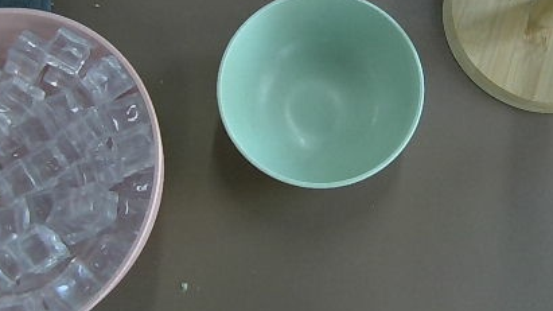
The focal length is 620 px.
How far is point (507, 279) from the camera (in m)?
0.427
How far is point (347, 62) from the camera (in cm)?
44.4
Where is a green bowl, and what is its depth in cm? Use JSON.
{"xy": [319, 82], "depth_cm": 44.9}
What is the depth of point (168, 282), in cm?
42.5
